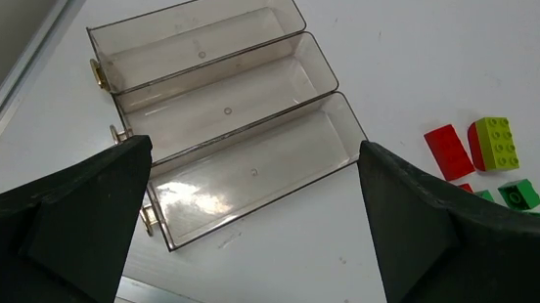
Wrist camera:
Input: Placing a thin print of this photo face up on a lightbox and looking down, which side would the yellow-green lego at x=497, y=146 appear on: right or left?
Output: right
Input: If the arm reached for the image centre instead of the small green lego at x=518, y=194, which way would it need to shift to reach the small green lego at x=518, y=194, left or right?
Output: right
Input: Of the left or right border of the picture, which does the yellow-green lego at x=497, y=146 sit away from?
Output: left
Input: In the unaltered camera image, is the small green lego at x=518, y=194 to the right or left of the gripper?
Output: right
